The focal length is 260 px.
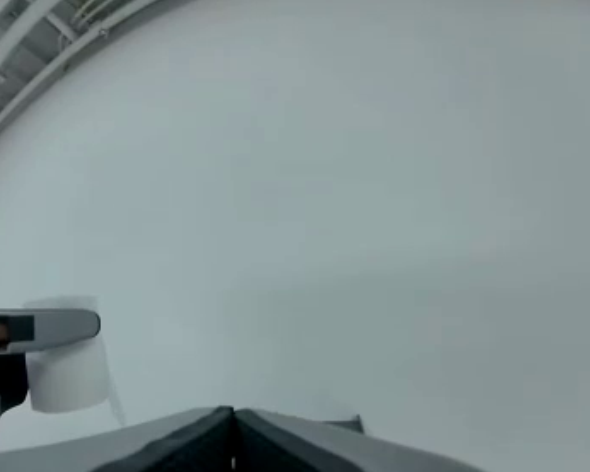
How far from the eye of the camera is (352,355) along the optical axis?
0.344 meters

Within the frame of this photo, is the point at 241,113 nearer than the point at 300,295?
No

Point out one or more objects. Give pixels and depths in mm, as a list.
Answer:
- roll [69,356]: 138 mm

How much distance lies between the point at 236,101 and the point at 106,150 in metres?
0.384

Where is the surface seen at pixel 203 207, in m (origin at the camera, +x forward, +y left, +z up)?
(0.460, 0.166, 0.058)

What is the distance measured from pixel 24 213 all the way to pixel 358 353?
107.7cm

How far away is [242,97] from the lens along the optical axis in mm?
545

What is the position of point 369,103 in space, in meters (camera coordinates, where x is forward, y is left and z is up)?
(0.488, -0.146, 0.251)

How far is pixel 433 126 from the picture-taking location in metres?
0.453

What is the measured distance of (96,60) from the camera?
2.737 ft

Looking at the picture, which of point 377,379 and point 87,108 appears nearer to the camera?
point 377,379

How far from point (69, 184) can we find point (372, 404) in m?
0.901

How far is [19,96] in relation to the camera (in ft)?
2.844

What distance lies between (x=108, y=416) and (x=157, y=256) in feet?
1.147

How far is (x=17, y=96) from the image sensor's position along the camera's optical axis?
86.1 centimetres

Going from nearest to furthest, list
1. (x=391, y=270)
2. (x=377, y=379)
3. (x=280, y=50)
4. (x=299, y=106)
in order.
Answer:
(x=377, y=379) → (x=391, y=270) → (x=299, y=106) → (x=280, y=50)

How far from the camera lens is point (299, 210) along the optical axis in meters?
0.430

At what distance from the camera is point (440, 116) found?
459 mm
